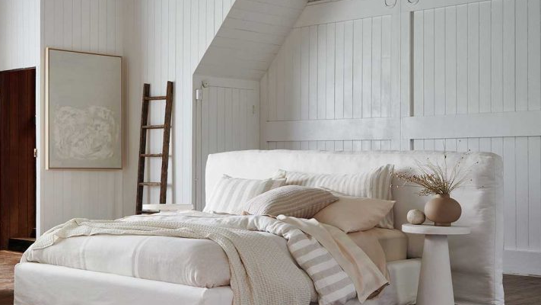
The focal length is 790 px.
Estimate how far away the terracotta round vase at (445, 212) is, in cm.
455.5
